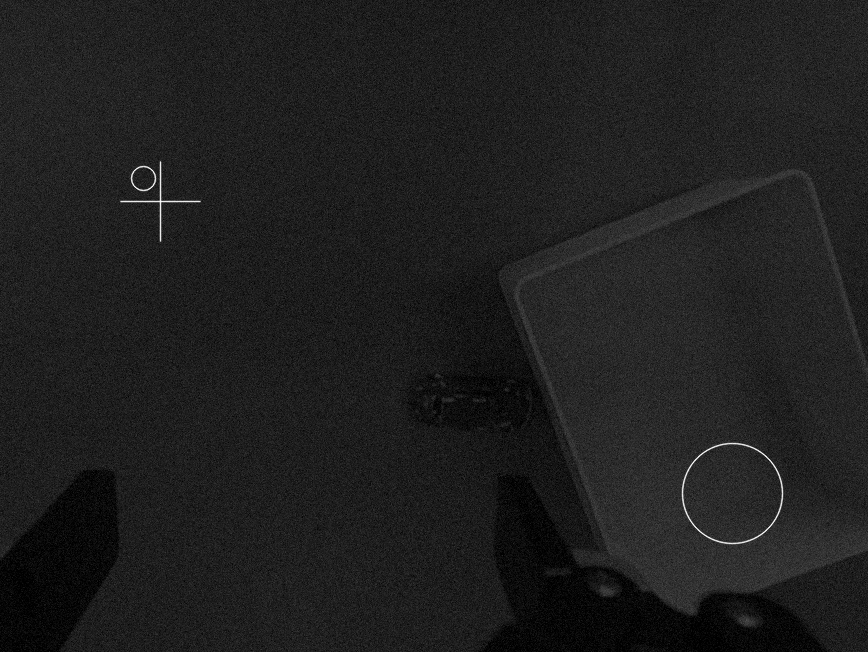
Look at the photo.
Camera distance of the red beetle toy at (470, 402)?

In camera coordinates, the red beetle toy at (470, 402) has a depth of 57.4 centimeters.

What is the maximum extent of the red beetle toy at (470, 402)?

The estimate for the length of the red beetle toy at (470, 402) is 11.2 centimeters.

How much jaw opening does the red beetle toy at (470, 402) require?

In reality, the red beetle toy at (470, 402) is 4.7 centimeters wide.

